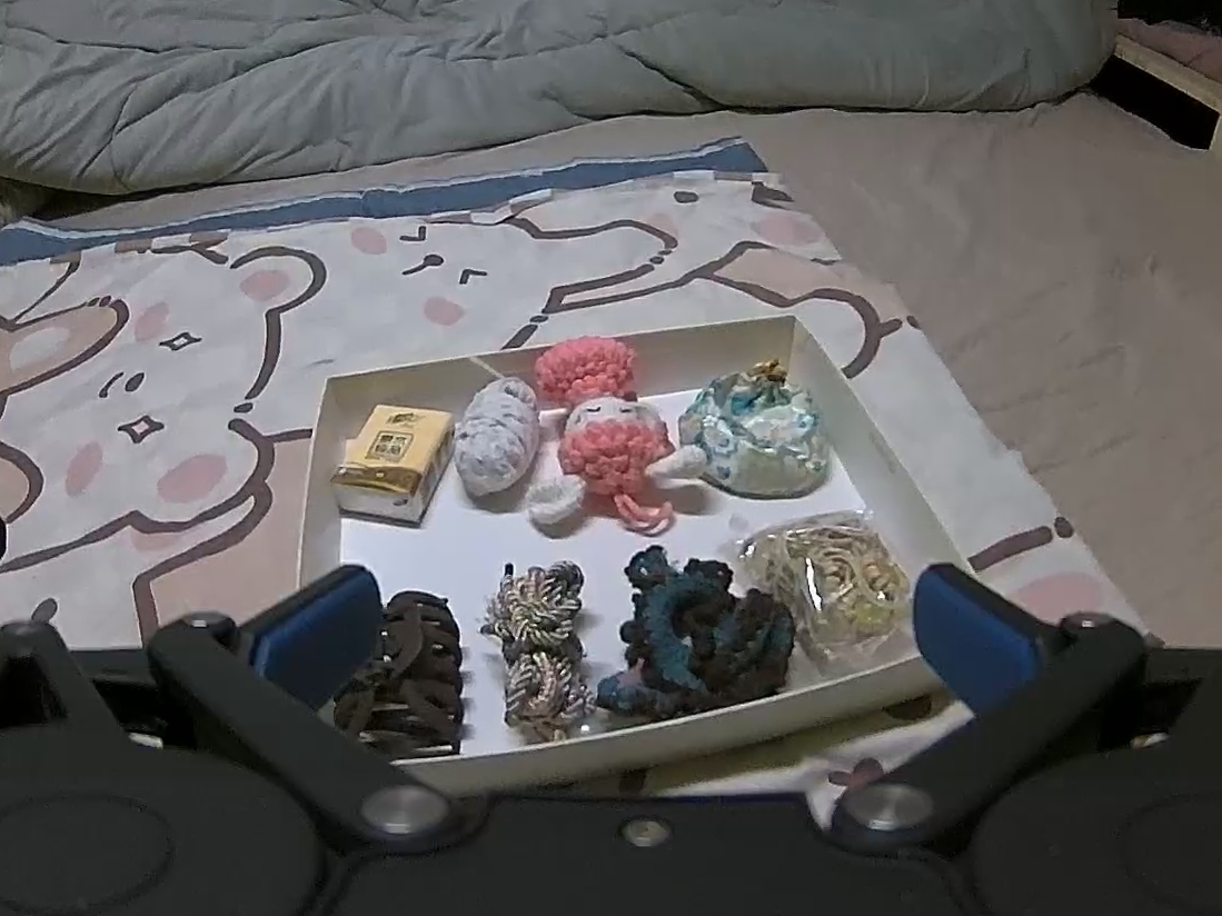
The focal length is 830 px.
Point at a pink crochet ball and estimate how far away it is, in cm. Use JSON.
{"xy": [587, 369], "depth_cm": 49.8}
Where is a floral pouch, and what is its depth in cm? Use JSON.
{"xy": [756, 447], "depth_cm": 48.5}
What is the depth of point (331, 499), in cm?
45.7
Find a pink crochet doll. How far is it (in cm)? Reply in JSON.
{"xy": [615, 458], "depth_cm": 45.6}
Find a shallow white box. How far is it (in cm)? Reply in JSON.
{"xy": [315, 475], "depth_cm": 43.8}
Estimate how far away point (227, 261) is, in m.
0.676
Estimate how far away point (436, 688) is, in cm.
34.6
